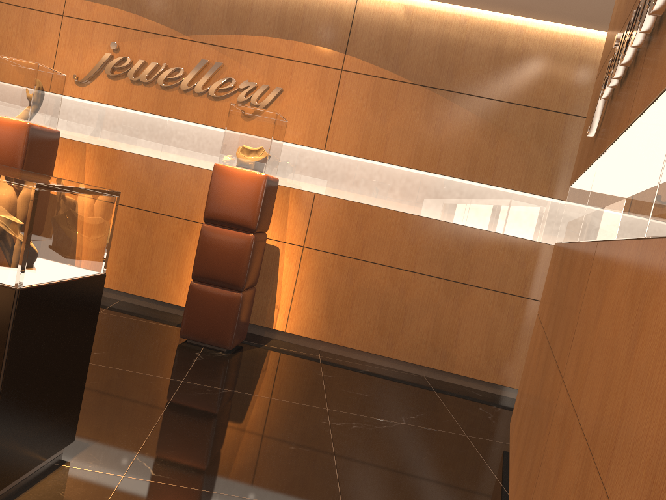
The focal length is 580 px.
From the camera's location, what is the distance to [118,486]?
2467 mm

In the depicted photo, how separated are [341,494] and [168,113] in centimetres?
401

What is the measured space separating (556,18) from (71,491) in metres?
4.86

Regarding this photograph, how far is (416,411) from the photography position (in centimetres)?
434

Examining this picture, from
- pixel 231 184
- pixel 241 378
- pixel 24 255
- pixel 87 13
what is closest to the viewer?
pixel 24 255

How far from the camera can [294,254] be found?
17.8 feet

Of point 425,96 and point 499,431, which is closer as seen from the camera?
point 499,431

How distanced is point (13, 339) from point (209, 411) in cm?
163

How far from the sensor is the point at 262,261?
16.7 ft

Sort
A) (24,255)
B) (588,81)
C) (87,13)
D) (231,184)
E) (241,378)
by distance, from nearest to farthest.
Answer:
(24,255) < (241,378) < (231,184) < (588,81) < (87,13)

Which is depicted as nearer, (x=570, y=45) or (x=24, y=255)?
(x=24, y=255)

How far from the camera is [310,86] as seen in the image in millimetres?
5338

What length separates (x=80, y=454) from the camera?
2.66m

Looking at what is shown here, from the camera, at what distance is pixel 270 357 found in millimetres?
4892

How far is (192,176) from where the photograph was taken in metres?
5.51

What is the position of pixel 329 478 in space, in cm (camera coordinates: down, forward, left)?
(117, 297, 2)

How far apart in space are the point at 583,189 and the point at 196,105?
147 inches

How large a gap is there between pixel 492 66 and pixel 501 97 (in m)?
0.29

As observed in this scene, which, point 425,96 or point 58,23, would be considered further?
point 58,23

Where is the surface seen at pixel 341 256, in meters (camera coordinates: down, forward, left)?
(0.06, 5.38, -0.08)

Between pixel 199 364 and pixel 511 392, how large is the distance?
2.86 metres

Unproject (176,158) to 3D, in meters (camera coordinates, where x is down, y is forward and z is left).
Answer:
(-0.88, 5.53, 1.50)

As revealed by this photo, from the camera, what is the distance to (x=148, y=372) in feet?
12.8
